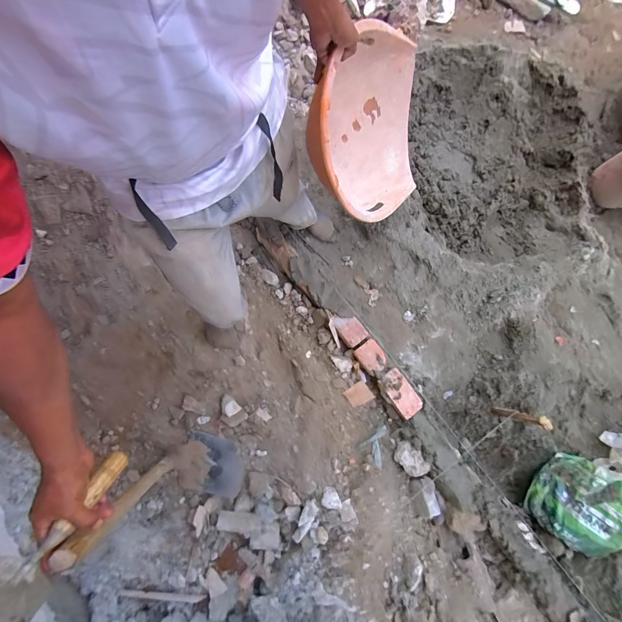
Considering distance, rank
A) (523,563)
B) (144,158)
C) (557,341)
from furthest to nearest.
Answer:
(557,341) → (523,563) → (144,158)

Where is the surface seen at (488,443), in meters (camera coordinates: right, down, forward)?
(0.679, 0.506, 1.186)

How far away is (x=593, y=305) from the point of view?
3.922ft

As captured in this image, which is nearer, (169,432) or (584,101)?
(169,432)

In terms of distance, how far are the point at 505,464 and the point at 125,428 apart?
137.1cm

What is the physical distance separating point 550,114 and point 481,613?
193.7 centimetres

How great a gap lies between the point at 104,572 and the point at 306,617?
0.613m

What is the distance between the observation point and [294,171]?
2.757ft

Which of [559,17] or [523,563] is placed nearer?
[523,563]

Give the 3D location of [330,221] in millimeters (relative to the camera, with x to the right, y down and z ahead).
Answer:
(84, -390, 1351)

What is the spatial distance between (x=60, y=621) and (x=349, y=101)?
160.7 cm

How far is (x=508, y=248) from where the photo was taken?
1.328 m

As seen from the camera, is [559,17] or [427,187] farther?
[559,17]

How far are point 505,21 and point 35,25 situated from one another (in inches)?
90.39

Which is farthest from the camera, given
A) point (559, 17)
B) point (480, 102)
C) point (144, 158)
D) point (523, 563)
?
point (559, 17)

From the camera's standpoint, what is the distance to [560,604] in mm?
933

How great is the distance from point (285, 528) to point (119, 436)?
620mm

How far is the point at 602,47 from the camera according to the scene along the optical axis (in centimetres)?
160.0

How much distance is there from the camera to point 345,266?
1.293m

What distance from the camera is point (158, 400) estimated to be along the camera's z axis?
3.472 feet

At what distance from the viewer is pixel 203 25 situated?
0.812 feet

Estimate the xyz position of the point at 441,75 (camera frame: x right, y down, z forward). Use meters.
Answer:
(0.608, -1.095, 1.442)

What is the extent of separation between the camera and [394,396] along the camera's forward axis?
3.448 ft
